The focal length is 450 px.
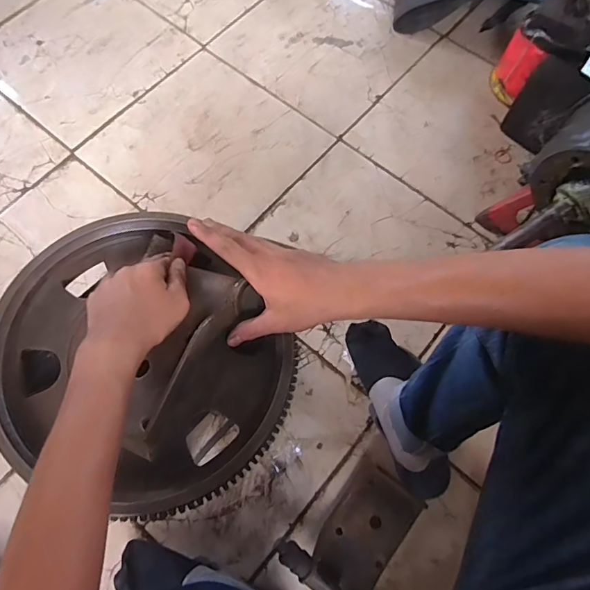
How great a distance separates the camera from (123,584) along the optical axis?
1.989 feet

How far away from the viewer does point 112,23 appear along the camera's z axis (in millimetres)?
1062

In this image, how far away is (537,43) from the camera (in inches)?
37.42

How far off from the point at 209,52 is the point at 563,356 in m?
1.009

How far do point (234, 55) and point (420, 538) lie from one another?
1060 millimetres

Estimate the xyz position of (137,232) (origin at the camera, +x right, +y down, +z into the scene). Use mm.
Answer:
(-180, -71, 503)

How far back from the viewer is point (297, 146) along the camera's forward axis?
0.978m

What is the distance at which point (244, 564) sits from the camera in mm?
671

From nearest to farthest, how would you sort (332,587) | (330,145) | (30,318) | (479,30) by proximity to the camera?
1. (30,318)
2. (332,587)
3. (330,145)
4. (479,30)

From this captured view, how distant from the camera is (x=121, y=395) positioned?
0.318 meters

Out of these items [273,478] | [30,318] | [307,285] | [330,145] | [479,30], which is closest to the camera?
[307,285]

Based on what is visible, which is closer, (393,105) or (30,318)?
(30,318)

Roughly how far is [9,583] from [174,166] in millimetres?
830

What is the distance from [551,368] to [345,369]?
431mm

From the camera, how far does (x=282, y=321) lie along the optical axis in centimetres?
41.6

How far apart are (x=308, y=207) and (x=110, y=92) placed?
1.706ft

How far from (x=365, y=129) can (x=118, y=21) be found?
648 mm

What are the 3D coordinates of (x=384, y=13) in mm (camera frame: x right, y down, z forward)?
(219, -694, 1148)

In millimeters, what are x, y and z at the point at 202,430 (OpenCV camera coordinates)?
(-159, 232, 753)

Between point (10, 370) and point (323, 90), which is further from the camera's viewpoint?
point (323, 90)

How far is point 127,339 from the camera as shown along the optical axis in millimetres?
351

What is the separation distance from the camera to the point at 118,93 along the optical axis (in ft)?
3.259

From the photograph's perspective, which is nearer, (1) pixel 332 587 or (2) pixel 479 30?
(1) pixel 332 587
